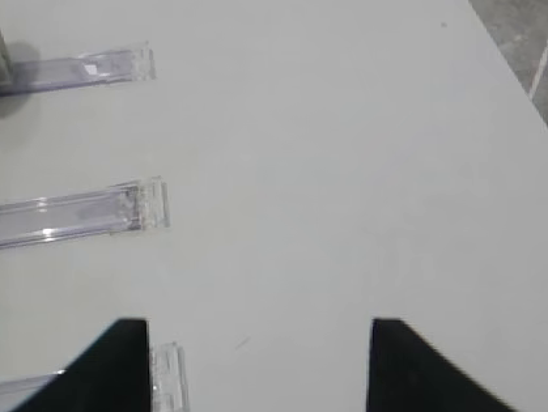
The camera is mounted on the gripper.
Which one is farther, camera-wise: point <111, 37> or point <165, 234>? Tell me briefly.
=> Farther: point <111, 37>
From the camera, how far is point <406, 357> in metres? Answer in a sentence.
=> Its depth is about 0.101 m.
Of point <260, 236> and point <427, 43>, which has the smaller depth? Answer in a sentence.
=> Point <260, 236> is closer to the camera.
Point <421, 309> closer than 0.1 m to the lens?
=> no
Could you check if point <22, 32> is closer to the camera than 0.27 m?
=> no
